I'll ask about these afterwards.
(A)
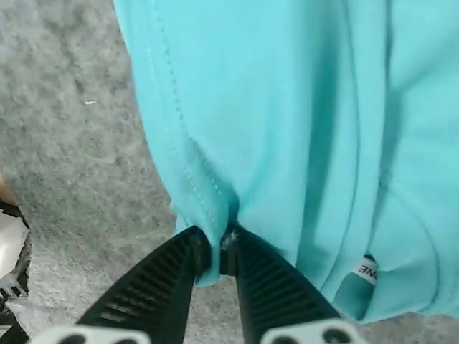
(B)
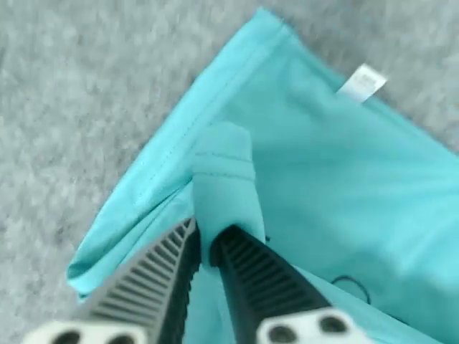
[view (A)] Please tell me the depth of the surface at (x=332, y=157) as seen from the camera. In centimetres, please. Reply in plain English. Roughly 10.7 centimeters from the viewpoint.
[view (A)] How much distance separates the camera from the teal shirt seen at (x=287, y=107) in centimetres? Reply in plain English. Approximately 10.2 centimeters.
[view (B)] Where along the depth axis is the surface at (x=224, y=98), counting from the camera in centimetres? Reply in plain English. 14.7 centimeters or so.
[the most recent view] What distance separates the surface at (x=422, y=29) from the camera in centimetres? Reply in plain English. Depth: 14.7 centimeters.
